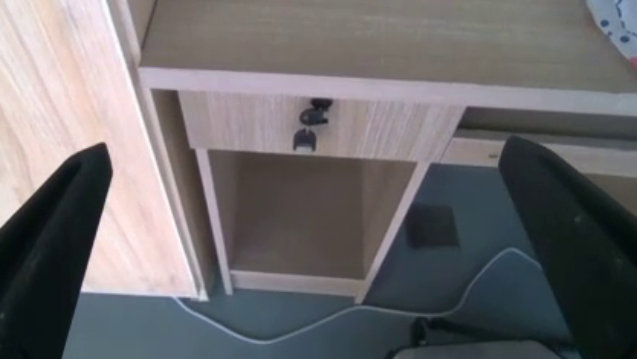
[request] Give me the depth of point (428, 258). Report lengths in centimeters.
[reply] That's 113.0 centimeters.
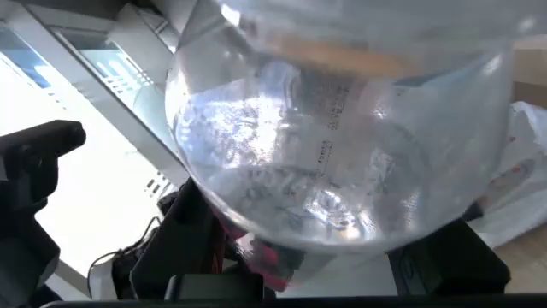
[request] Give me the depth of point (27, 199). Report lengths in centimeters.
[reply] That's 24.7 centimeters.
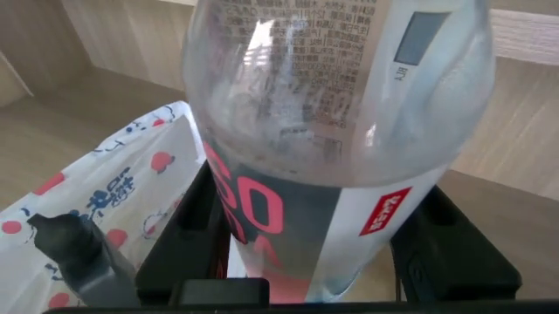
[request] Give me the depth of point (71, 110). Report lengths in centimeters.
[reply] That's 57.5 centimeters.
